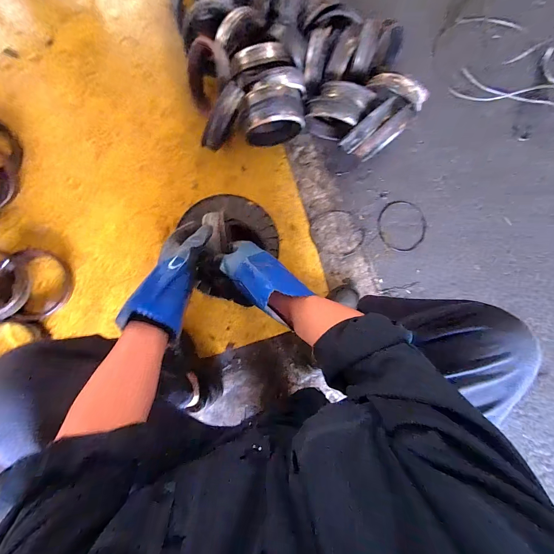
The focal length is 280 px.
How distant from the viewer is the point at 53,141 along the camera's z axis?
2.423 ft

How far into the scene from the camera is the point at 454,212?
84.3cm

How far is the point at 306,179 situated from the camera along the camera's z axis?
0.822m

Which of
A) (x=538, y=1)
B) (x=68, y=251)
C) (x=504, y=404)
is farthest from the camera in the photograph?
(x=538, y=1)

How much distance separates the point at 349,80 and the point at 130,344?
0.815 metres

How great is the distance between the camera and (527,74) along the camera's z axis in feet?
2.849

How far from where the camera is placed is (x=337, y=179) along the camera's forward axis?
2.732 ft

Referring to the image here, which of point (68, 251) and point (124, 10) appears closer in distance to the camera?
point (68, 251)

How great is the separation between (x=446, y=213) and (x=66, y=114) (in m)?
1.090

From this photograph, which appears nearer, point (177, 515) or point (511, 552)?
point (511, 552)

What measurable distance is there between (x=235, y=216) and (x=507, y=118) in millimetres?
926

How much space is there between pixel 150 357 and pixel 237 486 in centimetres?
18.7

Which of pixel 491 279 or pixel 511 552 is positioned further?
pixel 491 279

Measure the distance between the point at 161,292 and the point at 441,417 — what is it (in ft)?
1.118

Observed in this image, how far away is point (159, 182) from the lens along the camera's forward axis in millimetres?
769

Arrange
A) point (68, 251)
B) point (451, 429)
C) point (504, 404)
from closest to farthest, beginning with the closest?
point (451, 429) → point (504, 404) → point (68, 251)

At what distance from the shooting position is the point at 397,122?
70.3cm

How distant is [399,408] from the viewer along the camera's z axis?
248 millimetres

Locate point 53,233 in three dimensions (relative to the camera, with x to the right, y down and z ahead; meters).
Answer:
(-0.563, -0.109, 0.714)

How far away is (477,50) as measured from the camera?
87.7 cm

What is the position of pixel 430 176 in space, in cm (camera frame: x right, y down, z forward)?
(48.2, -31.8, 89.2)

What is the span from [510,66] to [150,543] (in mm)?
1350

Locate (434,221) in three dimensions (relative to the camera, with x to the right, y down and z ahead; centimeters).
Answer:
(46.7, -16.4, 83.9)
